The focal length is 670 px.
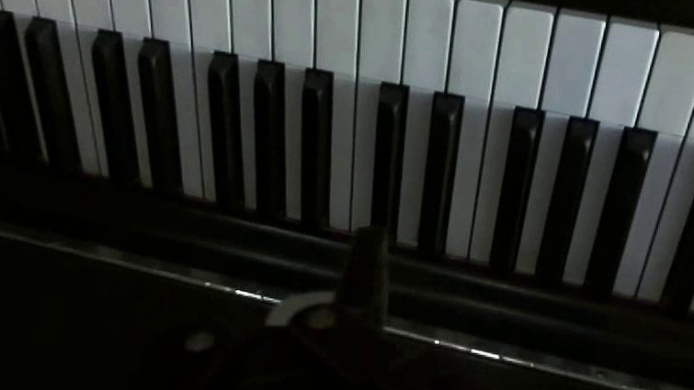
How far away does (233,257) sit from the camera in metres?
0.40

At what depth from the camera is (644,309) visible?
344 millimetres

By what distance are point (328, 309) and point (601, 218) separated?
0.25 metres

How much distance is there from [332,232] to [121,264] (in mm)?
123

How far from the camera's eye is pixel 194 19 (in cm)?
36.5

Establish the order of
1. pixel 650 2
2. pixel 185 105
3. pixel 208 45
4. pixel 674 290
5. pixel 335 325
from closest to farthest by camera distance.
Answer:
pixel 335 325 < pixel 650 2 < pixel 674 290 < pixel 208 45 < pixel 185 105

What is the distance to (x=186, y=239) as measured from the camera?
1.318 feet

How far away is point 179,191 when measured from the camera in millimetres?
424

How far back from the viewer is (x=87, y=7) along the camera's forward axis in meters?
0.39

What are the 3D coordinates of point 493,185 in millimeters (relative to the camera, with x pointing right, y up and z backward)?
(77, 5, -348)

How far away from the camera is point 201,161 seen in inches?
16.09

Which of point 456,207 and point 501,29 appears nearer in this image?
point 501,29

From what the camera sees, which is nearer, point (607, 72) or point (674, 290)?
point (607, 72)

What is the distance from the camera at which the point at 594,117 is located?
31.1 cm

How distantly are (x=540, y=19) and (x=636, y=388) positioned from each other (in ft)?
0.61

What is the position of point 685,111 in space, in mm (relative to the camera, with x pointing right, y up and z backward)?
(156, 39, -295)

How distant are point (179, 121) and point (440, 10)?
0.556ft

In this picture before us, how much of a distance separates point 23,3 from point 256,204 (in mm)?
169

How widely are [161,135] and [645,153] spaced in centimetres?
26.4

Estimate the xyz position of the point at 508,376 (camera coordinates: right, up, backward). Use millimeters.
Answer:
(81, -92, -334)

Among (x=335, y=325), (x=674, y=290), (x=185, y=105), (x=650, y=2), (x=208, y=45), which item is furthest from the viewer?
(x=185, y=105)

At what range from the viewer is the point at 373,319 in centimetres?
13.0
